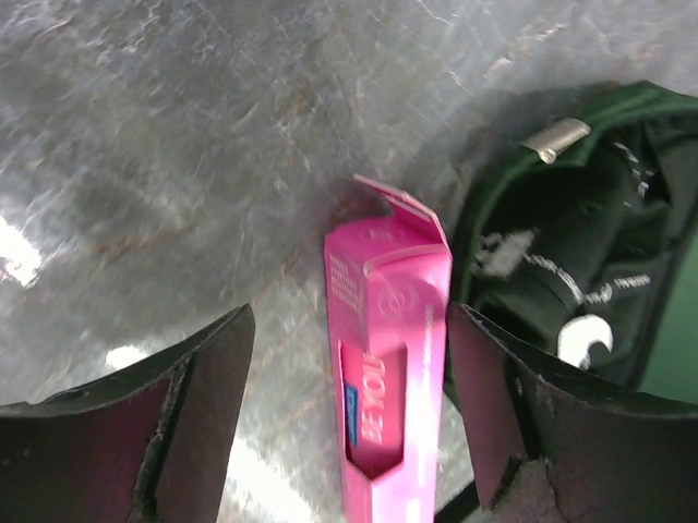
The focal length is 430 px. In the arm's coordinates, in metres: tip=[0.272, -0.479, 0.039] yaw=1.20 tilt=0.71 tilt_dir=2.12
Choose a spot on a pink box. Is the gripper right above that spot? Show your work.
Pink box: at (388, 262)
Spot straight below the gripper: (350, 316)
Error right in the image ~ 0.007 m
Error up in the image ~ 0.023 m
Image right, in the arm's axes = (cos(yaw), sin(yaw)) = (cos(1.20), sin(1.20)) = (0.362, 0.932)
Image up, in the arm's axes = (-sin(yaw), cos(yaw)) = (-0.932, 0.362)
Move = error right * image right + error up * image up = 0.007 * (0.362, 0.932) + 0.023 * (-0.932, 0.362) = (-0.019, 0.015) m
Target = tip + move = (0.272, -0.479) + (-0.019, 0.015) = (0.253, -0.464) m
Distance to move = sqrt((-0.019)**2 + 0.015**2) = 0.024 m
Lined up (within 0.02 m)? 0.024 >= 0.02, so no
